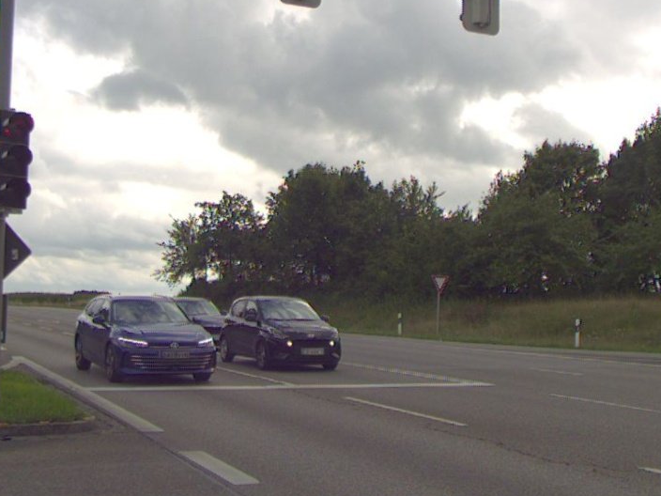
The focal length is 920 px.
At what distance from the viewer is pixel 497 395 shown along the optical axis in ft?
45.7

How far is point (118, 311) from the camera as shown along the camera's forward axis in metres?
17.6

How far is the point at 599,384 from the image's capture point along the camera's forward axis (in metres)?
15.8

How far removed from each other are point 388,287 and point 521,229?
1053 cm

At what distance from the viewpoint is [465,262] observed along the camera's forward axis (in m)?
52.2

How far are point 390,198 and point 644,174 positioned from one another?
17.0 meters

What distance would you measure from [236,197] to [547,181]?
25.9 m

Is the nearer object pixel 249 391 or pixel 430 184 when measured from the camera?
pixel 249 391

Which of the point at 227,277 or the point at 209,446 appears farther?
the point at 227,277

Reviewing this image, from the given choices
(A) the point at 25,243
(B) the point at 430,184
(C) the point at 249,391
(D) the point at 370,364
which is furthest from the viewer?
(B) the point at 430,184

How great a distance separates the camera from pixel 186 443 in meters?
8.75

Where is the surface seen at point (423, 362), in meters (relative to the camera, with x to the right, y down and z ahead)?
(1.95, 2.35, 19.97)

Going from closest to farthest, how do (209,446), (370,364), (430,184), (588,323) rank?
1. (209,446)
2. (370,364)
3. (588,323)
4. (430,184)

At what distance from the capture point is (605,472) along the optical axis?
26.3 ft

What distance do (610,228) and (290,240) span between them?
20563 millimetres

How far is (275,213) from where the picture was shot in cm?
6463

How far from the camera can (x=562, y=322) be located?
42.3 meters

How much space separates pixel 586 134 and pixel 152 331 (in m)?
54.8

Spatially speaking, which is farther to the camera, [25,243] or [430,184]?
[430,184]

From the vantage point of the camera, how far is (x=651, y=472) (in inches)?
324

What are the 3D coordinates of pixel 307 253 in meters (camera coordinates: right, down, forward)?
(-1.76, 0.37, 65.75)

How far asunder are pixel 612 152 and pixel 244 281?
28.0 meters

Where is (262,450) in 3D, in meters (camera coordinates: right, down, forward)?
(-0.64, 1.81, 8.49)
